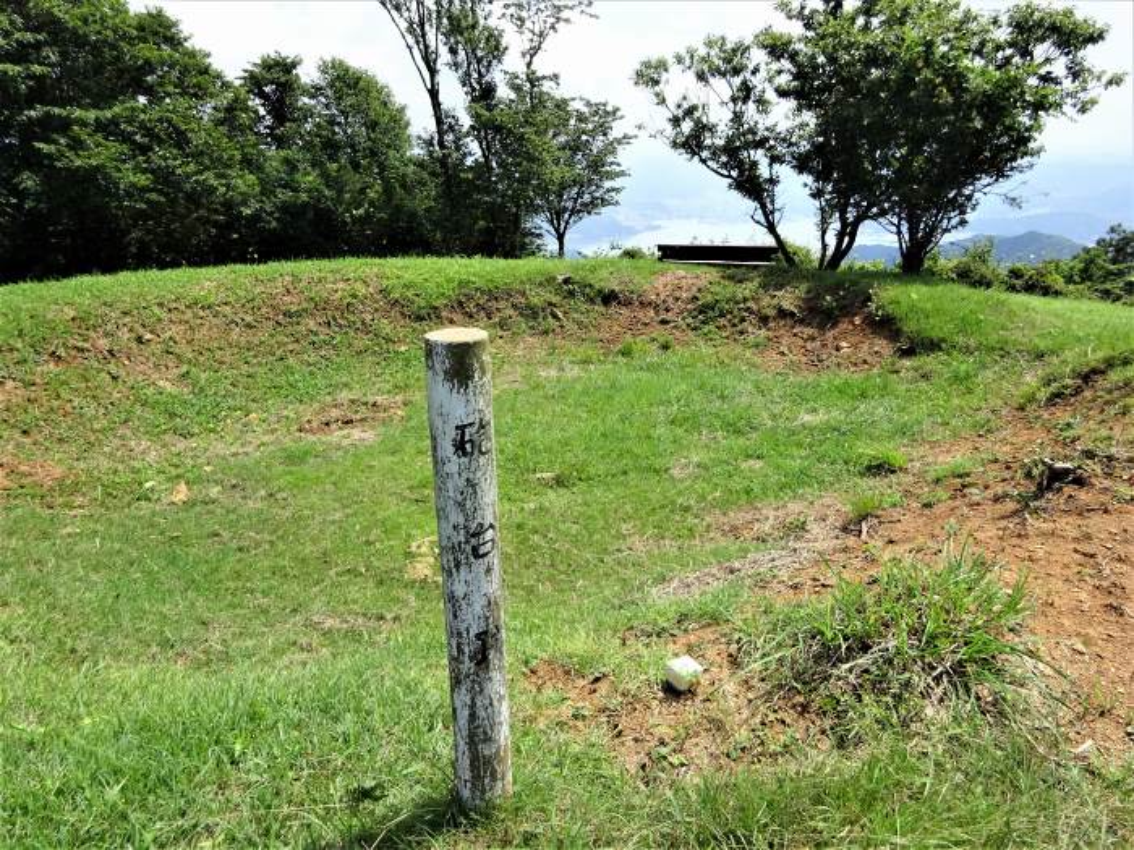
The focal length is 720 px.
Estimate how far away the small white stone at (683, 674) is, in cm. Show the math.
Opposite edges: (663, 673), (703, 673)
True size: about 17.8 cm
Apparent size = 703 - 663 = 40 px
Depth = focal length * true size / apparent size = 720 * 17.8 / 40 = 320.4 cm
